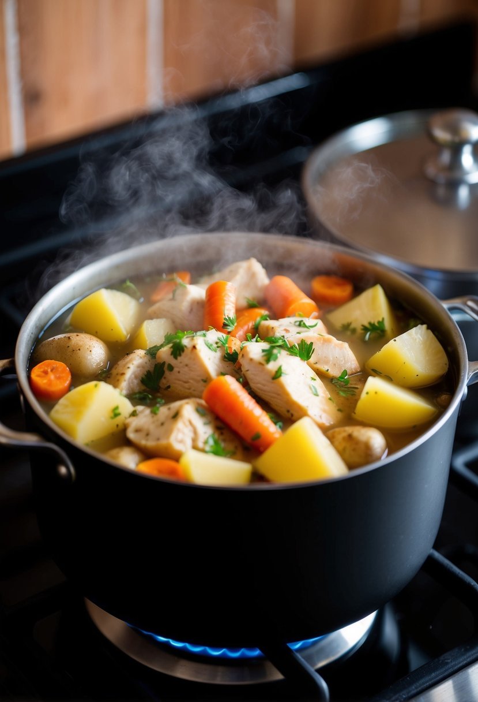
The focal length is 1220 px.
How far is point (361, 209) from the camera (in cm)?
89.3
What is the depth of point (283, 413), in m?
0.67
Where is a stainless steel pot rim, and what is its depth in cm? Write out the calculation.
Position in the image: (137, 253)
Edge pixels: (32, 312), (467, 358)
Span in the image = sqrt((467 - 32)^2 + (358 - 312)^2) = 437 px
Actual span ≈ 26.6 cm
Distance from the camera = focal length * actual span / span in the image = 1220 * 26.6 / 437 = 74.3 cm
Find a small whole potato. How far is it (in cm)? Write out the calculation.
Position in the image: (75, 353)
Edge pixels: (36, 347), (109, 358)
Span in the image = sqrt((109 - 36)^2 + (358 - 347)^2) = 74 px
Actual span ≈ 4.3 cm
Distance from the camera = focal length * actual span / span in the image = 1220 * 4.3 / 74 = 70.9 cm
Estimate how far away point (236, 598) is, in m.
0.60
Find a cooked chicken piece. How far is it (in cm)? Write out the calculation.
Position in the image: (181, 430)
Edge pixels: (126, 426), (240, 440)
Span in the image = sqrt((240 - 126)^2 + (440 - 426)^2) = 115 px
Actual span ≈ 6.0 cm
Distance from the camera = focal length * actual span / span in the image = 1220 * 6.0 / 115 = 63.7 cm
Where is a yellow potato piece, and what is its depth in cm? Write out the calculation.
Position in the image: (301, 455)
Edge pixels: (253, 461), (337, 452)
Span in the image = sqrt((337 - 253)^2 + (461 - 452)^2) = 84 px
Actual span ≈ 4.3 cm
Distance from the camera = focal length * actual span / span in the image = 1220 * 4.3 / 84 = 62.5 cm
